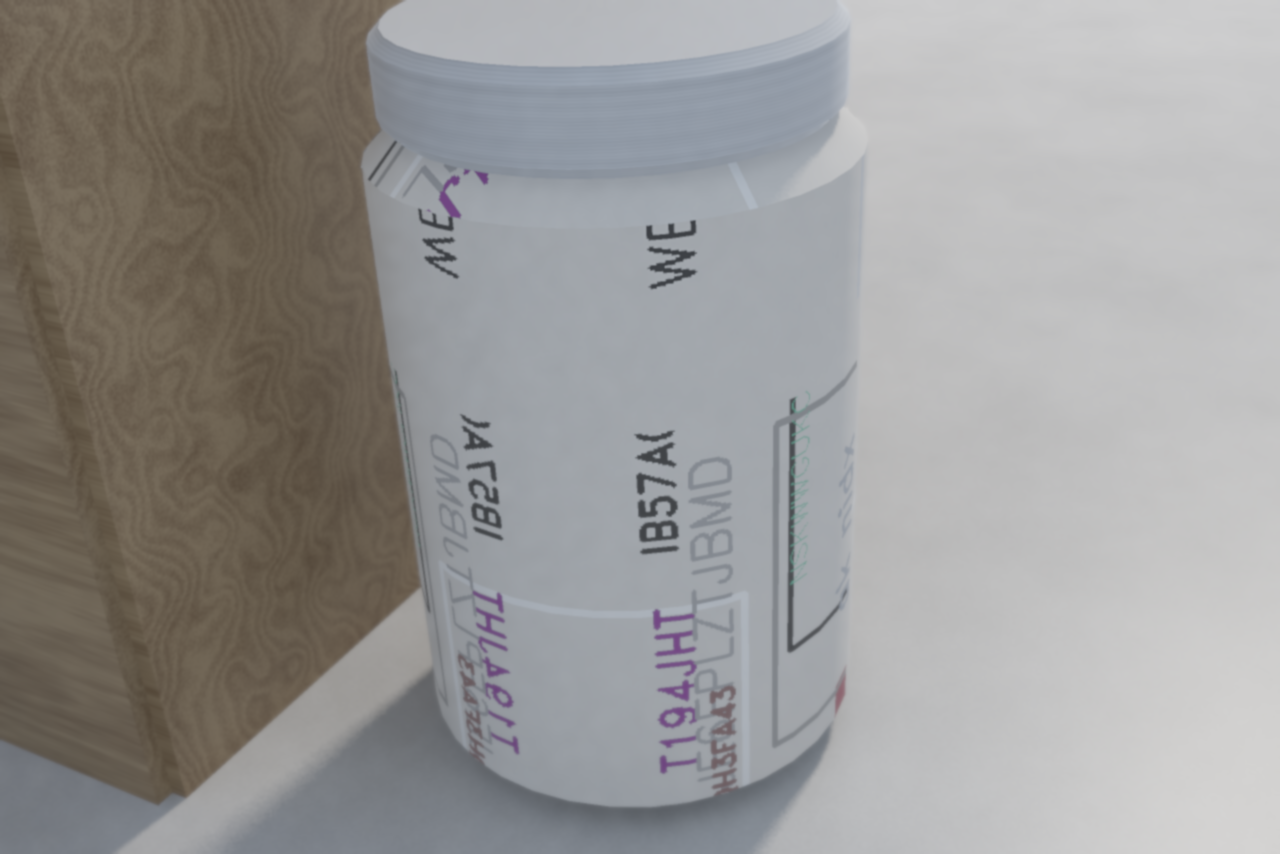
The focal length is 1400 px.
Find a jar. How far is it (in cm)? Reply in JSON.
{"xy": [625, 376], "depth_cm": 19.5}
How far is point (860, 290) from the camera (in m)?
0.219
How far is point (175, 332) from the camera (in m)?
0.224
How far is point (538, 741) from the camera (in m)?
0.231
